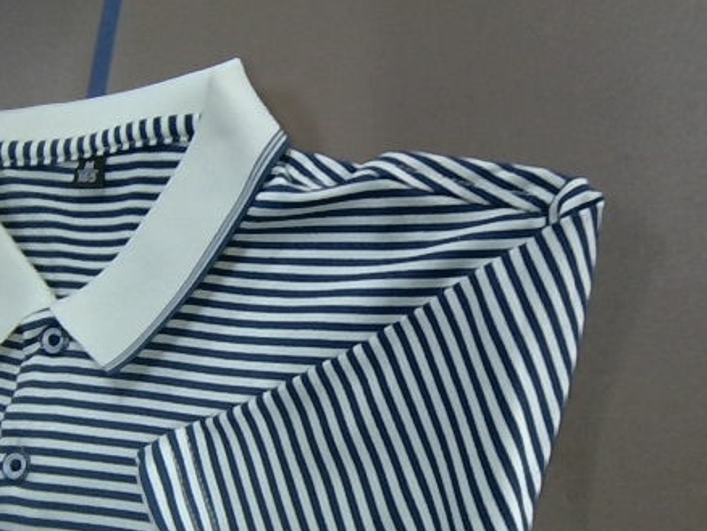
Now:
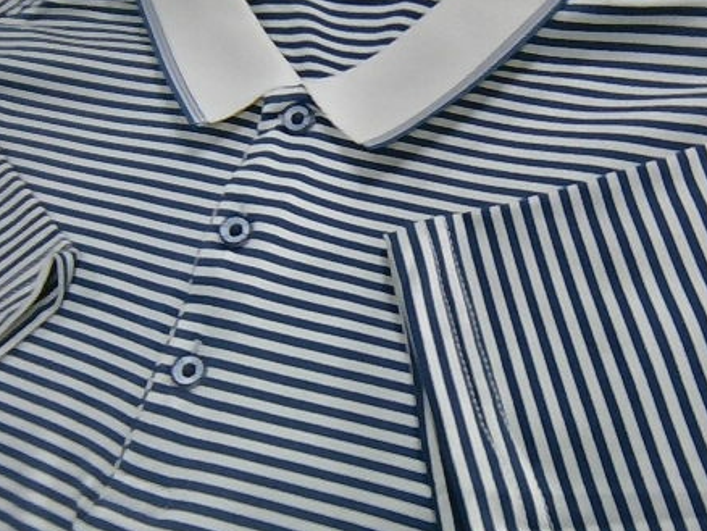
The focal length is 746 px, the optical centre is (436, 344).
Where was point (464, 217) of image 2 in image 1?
[201, 424]
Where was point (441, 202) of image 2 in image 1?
[183, 407]
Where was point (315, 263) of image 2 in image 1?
[86, 484]
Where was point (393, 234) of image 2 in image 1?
[142, 452]
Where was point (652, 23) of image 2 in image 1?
[330, 209]
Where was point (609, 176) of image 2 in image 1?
[311, 370]
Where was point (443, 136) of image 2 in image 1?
[178, 339]
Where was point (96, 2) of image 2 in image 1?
out of view
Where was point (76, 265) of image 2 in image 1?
out of view
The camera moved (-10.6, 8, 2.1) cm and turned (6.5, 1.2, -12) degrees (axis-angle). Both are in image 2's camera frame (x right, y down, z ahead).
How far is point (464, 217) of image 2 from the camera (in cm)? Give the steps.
In image 1: (201, 424)
Lens distortion: small
Corrected for the turn = (201, 424) rotated by (-6.5, -1.2, 12) degrees = (159, 457)
Parallax in x = 159 − 464 = -305 px
Pixels from centre = 159 − 436 = -277 px
Depth = (focal length × move right − pixels from centre × move ahead) ÷ parallax = (746 × (-10.6) − (-277) × 2.1) ÷ (-305) = (-7907.6 − (-581.7)) ÷ (-305) = -7325.9 ÷ (-305) = 24.0 cm
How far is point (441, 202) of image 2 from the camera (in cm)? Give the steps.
In image 1: (183, 407)
Lens distortion: small
Corrected for the turn = (183, 407) rotated by (-6.5, -1.2, 12) degrees = (146, 436)
Parallax in x = 146 − 441 = -295 px
Pixels from centre = 146 − 436 = -290 px
Depth = (focal length × move right − pixels from centre × move ahead) ÷ parallax = (746 × (-10.6) − (-290) × 2.1) ÷ (-295) = (-7907.6 − (-609)) ÷ (-295) = -7298.6 ÷ (-295) = 24.7 cm
